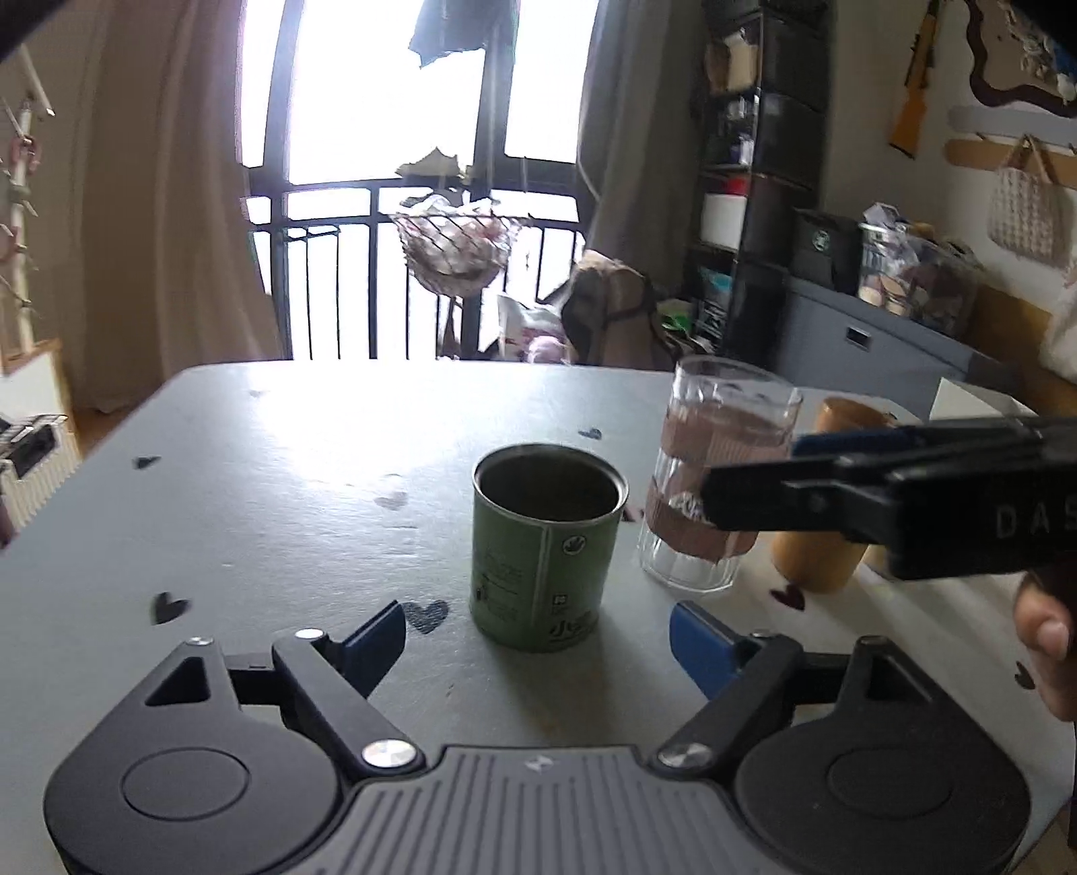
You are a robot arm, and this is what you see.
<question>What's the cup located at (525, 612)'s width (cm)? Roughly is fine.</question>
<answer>6 centimetres</answer>
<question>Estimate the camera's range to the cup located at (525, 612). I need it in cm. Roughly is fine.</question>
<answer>23 centimetres</answer>
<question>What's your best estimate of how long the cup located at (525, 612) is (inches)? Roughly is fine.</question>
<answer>4 inches</answer>
